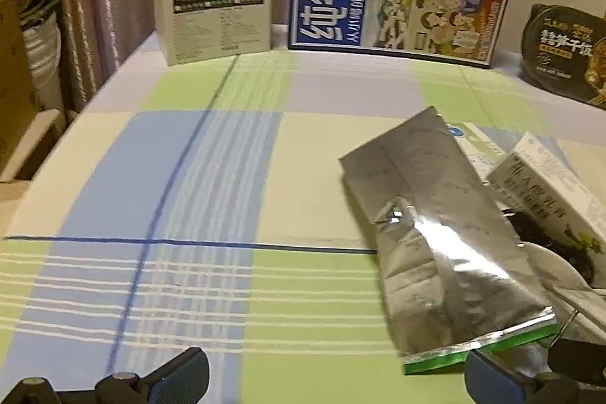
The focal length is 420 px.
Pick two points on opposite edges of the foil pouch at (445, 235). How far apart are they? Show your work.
Real span ~ 7.6 cm
Edges: (378, 257), (504, 216)
Span in pixels = sqrt((504 - 378)**2 + (257 - 216)**2) = 133 px
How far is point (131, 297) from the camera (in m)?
0.22
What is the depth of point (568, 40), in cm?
45.5
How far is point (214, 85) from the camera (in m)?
0.41
